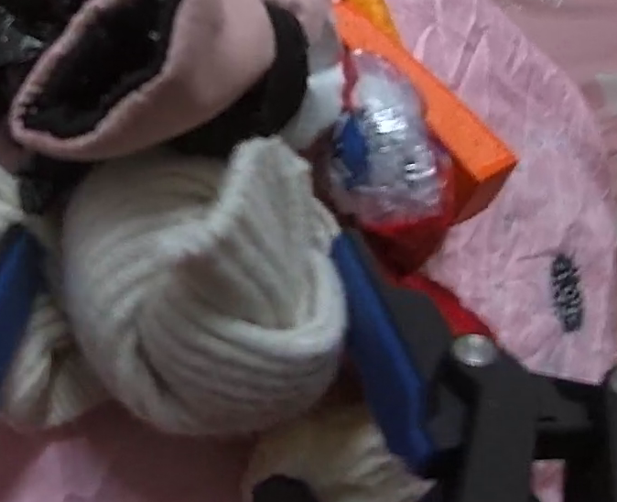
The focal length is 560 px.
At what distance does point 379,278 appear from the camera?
0.110m

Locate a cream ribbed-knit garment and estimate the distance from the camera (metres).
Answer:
(201, 288), 0.092 metres

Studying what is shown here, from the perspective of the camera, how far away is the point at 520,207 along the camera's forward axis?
29.0cm

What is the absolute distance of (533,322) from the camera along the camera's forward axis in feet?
0.915

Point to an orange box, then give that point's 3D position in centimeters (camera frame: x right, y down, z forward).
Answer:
(449, 114), at (4.6, -4.1, 17.3)

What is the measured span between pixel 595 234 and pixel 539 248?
8.5cm

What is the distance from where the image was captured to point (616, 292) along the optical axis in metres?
1.190

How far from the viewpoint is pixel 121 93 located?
8.8 centimetres

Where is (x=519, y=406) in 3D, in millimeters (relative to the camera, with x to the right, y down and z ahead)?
(32, 24, 79)

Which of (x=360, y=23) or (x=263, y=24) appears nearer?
(x=263, y=24)

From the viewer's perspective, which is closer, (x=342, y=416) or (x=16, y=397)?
(x=16, y=397)

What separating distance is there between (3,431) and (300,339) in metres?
0.076

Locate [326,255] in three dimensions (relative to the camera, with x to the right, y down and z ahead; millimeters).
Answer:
(4, 1, 118)

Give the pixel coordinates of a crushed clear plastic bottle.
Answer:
[389,141]

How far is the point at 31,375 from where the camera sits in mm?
109

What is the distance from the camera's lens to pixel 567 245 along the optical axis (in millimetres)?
323

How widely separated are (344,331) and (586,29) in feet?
4.668

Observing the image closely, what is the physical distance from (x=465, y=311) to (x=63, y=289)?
4.76 inches

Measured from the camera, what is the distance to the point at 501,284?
0.265 m

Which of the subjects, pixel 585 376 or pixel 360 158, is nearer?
pixel 360 158
